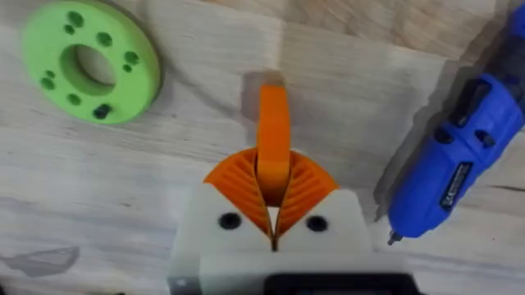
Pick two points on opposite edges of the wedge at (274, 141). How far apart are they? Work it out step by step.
Actual size ≈ 2.1 cm
Opposite edges: (257, 141), (290, 141)
Size in the image = 290 − 257 = 33 px
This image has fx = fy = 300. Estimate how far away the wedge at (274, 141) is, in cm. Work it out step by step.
Distance = focal length × actual size ÷ size in the image = 300 × 2.1 ÷ 33 = 19.1 cm
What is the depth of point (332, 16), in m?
0.205
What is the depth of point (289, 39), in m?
0.215
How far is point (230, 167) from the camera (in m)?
0.179
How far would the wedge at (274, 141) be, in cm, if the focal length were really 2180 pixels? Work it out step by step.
Distance = focal length × actual size ÷ size in the image = 2180 × 2.1 ÷ 33 = 138.7 cm
